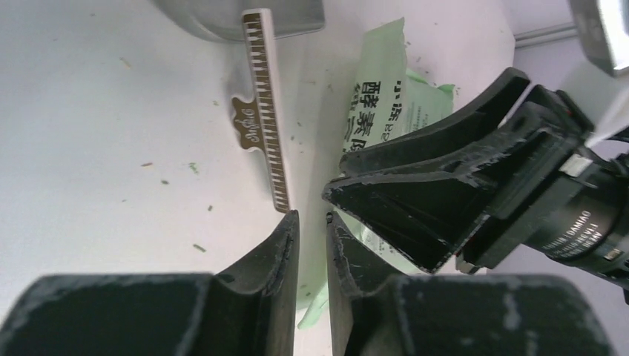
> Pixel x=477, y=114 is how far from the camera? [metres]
approx. 0.182 m
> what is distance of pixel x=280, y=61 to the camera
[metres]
approx. 0.272 m
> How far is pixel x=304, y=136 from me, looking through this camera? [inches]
approx. 11.7 in
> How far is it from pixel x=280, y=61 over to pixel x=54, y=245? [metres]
approx. 0.203 m
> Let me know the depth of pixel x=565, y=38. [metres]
approx. 0.750 m
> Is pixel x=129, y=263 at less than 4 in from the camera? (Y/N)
N
